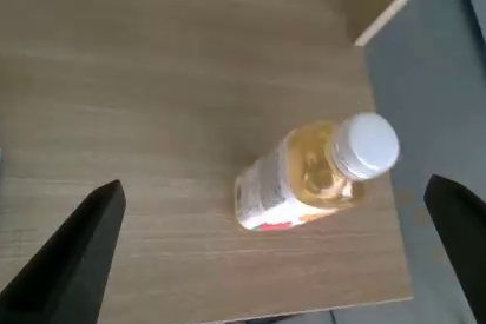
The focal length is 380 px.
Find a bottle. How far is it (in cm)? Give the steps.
Position in the image: (300, 183)
Endpoints: (299, 127), (329, 213)
Apparent size = √((329 - 299)² + (213 - 127)²) = 91 px
True size ≈ 6.5 cm
Distance from the camera = focal length · true size / apparent size = 380 · 6.5 / 91 = 27.1 cm
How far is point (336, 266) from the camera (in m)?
0.42
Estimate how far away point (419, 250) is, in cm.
146.1
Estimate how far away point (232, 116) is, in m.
0.43
